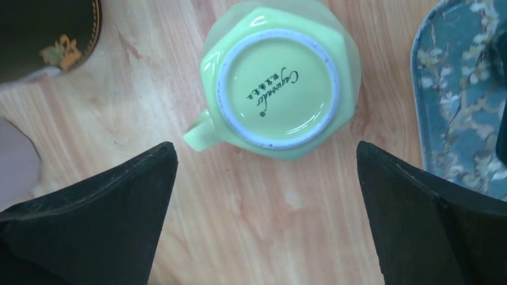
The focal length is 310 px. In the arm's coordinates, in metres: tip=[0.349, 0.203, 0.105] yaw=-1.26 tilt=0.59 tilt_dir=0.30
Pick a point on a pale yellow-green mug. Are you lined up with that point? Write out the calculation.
Pale yellow-green mug: pixel (281, 60)
Where the gripper would land: (260, 103)
Error right in the picture ≈ 0.012 m
Error up in the picture ≈ 0.046 m
Picture right, in the arm's axes = (cos(yaw), sin(yaw)) = (cos(-1.26), sin(-1.26)) = (0.306, -0.952)
Picture up, in the arm's axes = (-sin(yaw), cos(yaw)) = (0.952, 0.306)
Move = error right × picture right + error up × picture up = 0.012 × (0.306, -0.952) + 0.046 × (0.952, 0.306) = (0.047, 0.003) m
Target = tip + move = (0.349, 0.203) + (0.047, 0.003) = (0.396, 0.206) m
Distance to move = √(0.047² + 0.003²) = 0.047 m
Lined up (within 0.02 m)? 0.047 ≥ 0.02, so no
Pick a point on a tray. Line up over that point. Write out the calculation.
Tray: pixel (459, 94)
Where the gripper would land: (260, 103)
Error right in the picture ≈ 0.145 m
Error up in the picture ≈ 0.008 m
Picture right, in the arm's axes = (cos(yaw), sin(yaw)) = (cos(-1.26), sin(-1.26)) = (0.306, -0.952)
Picture up, in the arm's axes = (-sin(yaw), cos(yaw)) = (0.952, 0.306)
Move = error right × picture right + error up × picture up = 0.145 × (0.306, -0.952) + 0.008 × (0.952, 0.306) = (0.052, -0.136) m
Target = tip + move = (0.349, 0.203) + (0.052, -0.136) = (0.401, 0.067) m
Distance to move = √(0.052² + (-0.136)²) = 0.146 m
Lined up to begin with (within 0.02 m)? 0.146 ≥ 0.02, so no
